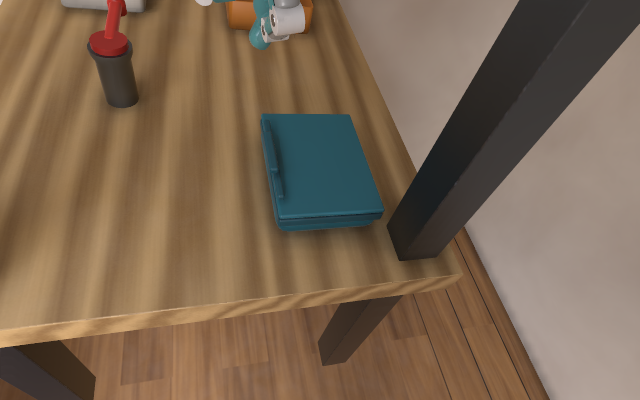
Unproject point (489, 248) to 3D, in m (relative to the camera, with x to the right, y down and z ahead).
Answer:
(0.629, 0.180, 1.465)

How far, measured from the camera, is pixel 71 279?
366 millimetres

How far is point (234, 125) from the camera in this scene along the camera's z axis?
52.9 cm

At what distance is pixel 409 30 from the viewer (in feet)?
3.447

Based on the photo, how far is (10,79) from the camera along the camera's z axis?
0.501 metres

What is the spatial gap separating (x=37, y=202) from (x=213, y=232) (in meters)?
0.180

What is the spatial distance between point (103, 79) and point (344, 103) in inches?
12.79

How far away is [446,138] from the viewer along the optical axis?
350 mm

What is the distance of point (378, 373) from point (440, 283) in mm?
832

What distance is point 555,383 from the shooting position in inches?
47.73

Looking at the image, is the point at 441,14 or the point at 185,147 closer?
the point at 185,147

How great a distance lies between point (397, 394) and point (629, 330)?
0.622 m

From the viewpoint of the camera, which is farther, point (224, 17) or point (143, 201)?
point (224, 17)

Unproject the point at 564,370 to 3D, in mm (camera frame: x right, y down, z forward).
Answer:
(730, 509, 1179)

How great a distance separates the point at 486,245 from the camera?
148.0 cm

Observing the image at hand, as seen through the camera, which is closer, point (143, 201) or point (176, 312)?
point (176, 312)

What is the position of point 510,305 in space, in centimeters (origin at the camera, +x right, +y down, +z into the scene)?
(66.4, 36.8, 137.7)

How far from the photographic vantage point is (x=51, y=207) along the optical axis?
406 mm

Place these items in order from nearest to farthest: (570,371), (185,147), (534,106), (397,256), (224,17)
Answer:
(534,106) → (397,256) → (185,147) → (224,17) → (570,371)

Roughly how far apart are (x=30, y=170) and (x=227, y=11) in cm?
40.7

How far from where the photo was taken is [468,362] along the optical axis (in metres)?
1.256

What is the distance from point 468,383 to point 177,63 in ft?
3.926

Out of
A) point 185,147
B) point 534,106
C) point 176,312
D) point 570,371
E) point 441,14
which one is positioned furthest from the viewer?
point 570,371
